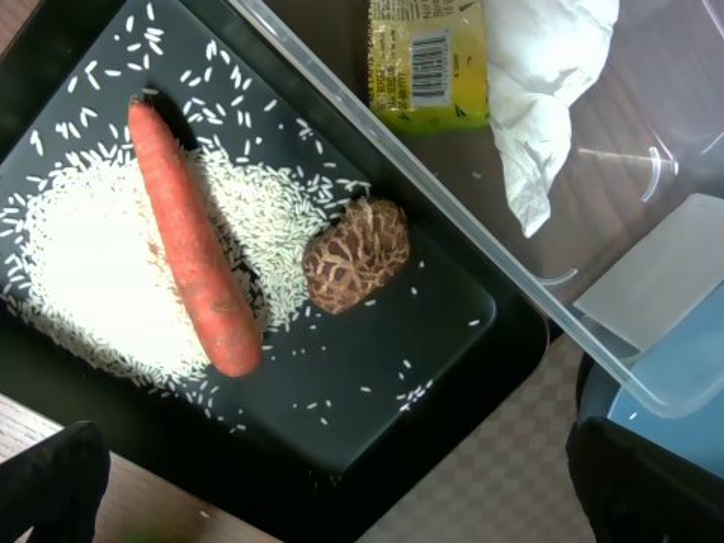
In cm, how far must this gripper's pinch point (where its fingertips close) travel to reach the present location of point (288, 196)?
16.8

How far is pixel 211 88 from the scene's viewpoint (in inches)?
8.66

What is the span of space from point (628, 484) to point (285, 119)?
20.2cm

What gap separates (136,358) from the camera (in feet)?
0.836

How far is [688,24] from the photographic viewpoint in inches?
10.41

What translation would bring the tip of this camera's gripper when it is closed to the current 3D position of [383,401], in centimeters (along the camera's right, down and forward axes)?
(1.8, 4.6, 20.4)

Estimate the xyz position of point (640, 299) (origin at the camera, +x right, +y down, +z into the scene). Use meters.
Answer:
(0.148, 0.015, 0.267)

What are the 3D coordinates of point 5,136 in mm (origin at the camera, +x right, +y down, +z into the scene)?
(-154, -58, 202)

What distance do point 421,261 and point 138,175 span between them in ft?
0.496

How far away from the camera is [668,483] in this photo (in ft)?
0.232

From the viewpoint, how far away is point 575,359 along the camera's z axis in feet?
1.040

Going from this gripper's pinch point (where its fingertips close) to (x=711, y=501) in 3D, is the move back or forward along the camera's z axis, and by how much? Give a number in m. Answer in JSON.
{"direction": "back", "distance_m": 0.031}

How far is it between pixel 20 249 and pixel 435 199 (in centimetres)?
19.7

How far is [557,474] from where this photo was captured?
35.1 centimetres

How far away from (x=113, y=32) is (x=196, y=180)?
2.78 inches

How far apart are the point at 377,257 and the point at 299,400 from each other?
10.3 cm

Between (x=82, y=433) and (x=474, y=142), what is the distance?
0.740 ft

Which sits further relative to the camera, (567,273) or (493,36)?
(567,273)

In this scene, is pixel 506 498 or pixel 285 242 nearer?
pixel 285 242

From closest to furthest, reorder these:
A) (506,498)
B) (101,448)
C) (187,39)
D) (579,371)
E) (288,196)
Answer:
(101,448) → (187,39) → (288,196) → (579,371) → (506,498)

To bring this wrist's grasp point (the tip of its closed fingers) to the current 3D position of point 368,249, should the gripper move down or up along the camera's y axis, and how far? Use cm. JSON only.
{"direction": "up", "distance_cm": 4.4}

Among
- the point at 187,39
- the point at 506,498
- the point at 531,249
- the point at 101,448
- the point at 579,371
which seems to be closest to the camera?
the point at 101,448

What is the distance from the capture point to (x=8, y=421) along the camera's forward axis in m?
0.252

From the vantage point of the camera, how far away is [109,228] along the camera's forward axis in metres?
0.230

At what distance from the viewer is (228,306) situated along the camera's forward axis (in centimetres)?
22.8

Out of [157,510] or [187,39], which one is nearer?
[187,39]

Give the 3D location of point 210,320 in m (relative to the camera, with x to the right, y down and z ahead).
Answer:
(-0.071, 0.023, 0.226)
